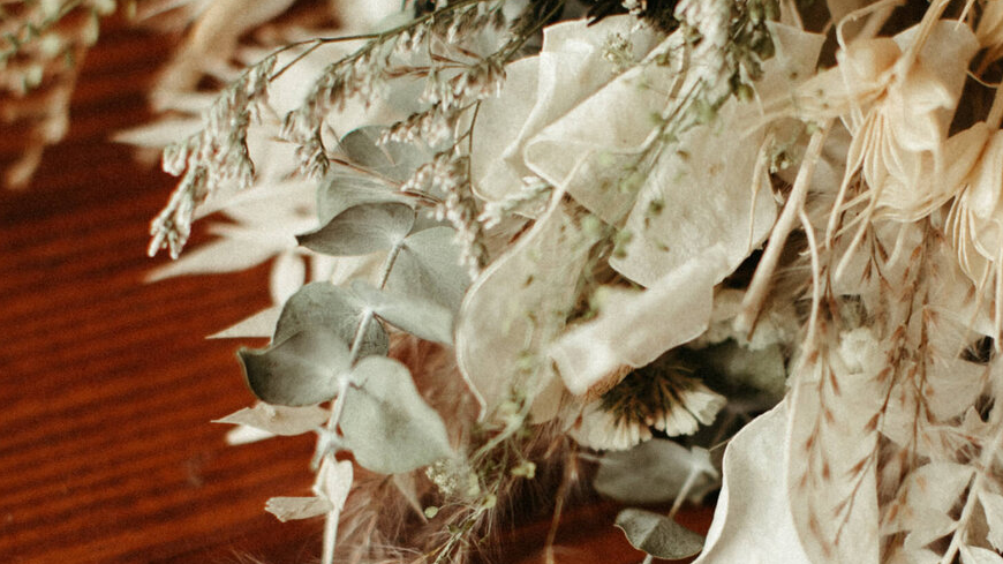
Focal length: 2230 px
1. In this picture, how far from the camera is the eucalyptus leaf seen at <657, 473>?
33.9 centimeters
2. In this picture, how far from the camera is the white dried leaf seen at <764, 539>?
31.4 centimeters
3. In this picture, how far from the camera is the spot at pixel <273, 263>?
38.3 centimeters
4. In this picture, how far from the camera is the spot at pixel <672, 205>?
30.1 centimeters
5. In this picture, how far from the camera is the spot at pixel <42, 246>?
38.7 centimeters
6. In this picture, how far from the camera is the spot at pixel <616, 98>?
30.2 centimeters
